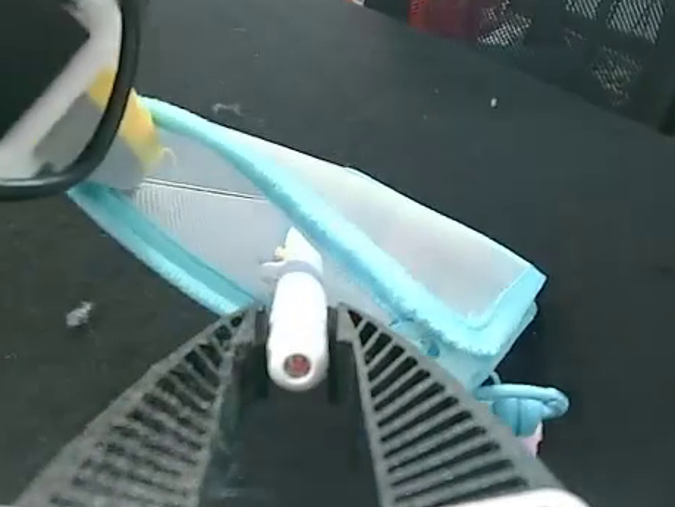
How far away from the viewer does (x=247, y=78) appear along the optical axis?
17.17 inches

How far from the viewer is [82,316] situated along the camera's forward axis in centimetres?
29.8

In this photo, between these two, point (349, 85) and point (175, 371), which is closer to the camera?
point (175, 371)

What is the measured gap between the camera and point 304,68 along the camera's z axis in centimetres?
44.8

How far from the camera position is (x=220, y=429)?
99 mm

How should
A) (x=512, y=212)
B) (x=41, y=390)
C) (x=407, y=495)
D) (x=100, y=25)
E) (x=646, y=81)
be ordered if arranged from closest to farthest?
(x=407, y=495), (x=100, y=25), (x=41, y=390), (x=512, y=212), (x=646, y=81)

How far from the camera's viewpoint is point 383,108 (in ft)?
1.38

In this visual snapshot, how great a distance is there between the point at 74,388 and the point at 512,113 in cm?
30.0

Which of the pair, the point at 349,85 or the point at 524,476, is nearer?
the point at 524,476

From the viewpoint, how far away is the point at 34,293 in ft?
1.01

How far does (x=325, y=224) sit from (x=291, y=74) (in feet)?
0.95

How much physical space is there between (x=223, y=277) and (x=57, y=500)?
102mm

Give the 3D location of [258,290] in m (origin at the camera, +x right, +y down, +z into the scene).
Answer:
(-0.021, 0.010, 0.181)

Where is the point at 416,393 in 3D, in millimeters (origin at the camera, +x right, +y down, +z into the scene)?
(12, 21, 104)

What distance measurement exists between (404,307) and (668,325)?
0.19m

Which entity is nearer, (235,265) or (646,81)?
(235,265)

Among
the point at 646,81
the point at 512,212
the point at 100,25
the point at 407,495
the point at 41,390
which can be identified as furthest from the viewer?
the point at 646,81

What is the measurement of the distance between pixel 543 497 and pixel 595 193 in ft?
1.05

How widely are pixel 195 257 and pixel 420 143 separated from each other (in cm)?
24.1

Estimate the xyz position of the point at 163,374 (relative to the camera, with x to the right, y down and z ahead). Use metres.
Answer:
(-0.027, 0.019, 0.105)

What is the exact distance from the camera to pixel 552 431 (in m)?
0.27

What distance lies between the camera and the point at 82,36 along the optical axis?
0.14m

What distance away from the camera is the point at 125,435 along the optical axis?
3.66 inches
